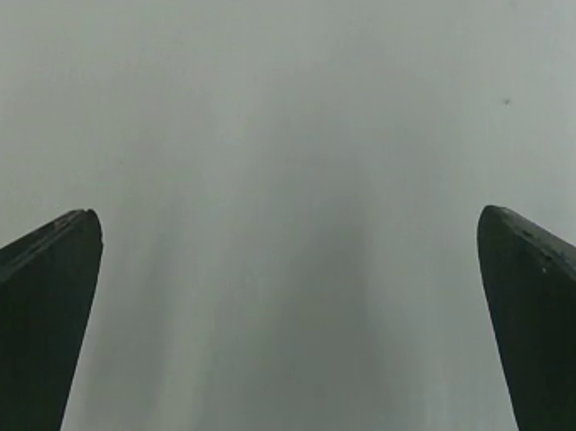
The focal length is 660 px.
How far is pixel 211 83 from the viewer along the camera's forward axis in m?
0.241

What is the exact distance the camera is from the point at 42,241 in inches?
4.83

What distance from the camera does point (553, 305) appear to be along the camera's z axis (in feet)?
0.361

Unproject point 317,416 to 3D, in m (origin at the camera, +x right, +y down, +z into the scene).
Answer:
(0.009, 0.060, 0.205)

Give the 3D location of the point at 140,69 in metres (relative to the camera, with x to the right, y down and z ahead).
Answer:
(-0.056, -0.056, 0.246)

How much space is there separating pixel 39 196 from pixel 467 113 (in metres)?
0.154

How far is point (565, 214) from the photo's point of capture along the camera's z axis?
213 mm

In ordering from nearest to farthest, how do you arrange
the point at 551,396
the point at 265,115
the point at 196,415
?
the point at 551,396
the point at 196,415
the point at 265,115

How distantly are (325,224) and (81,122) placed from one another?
0.099 m

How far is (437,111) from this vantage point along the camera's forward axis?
8.98 inches

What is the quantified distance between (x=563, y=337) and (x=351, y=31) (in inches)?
6.39

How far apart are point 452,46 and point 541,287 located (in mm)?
142

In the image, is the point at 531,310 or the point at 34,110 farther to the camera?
the point at 34,110

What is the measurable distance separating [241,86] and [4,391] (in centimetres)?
15.7

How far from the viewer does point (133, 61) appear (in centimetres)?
24.8

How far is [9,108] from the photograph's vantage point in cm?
24.7

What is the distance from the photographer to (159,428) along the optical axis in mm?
210

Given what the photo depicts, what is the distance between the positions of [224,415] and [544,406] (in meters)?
0.115

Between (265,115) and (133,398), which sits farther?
(265,115)

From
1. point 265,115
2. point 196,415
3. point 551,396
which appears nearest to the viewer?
point 551,396

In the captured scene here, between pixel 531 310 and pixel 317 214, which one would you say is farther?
pixel 317 214

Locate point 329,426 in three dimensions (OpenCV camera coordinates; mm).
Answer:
(12, 62, 204)

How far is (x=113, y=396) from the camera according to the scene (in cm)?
21.4
